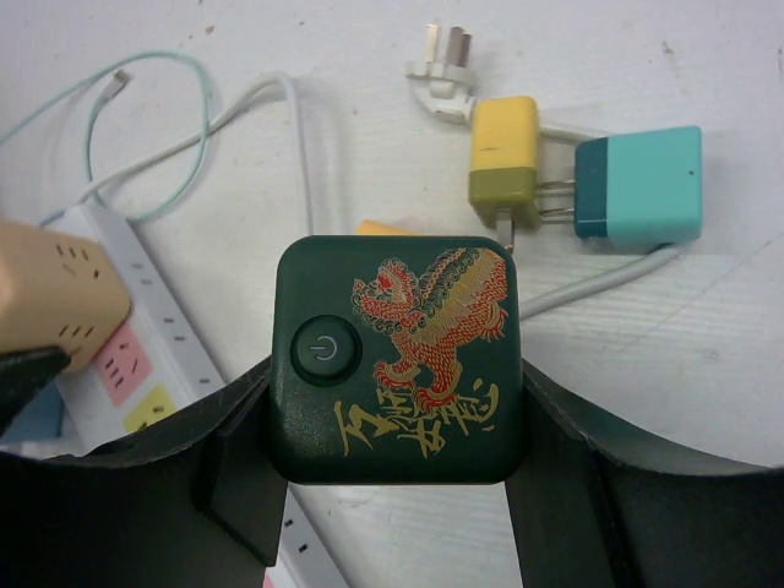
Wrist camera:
> The teal plug located at (640, 184) — how far ahead of the fingertips along the approach axis (cm)?
7
> left or right of the jaws: the yellow plug located at (505, 152)
right
> What's the lateral misalignment of the teal plug located at (640, 184) relative to the jaws (cm)? Use signs: + is right.
9
> What direction, left or right, puts the gripper in line with the strip located at (112, 369)?
left
> Measured only along the gripper's pointing direction, how far away from the fingertips is the strip located at (112, 369) (cm)?
5
> Determine if the end effector, advanced 4 centimetres along its pointing direction, would still be short of the yellow plug located at (505, 152).
Yes.
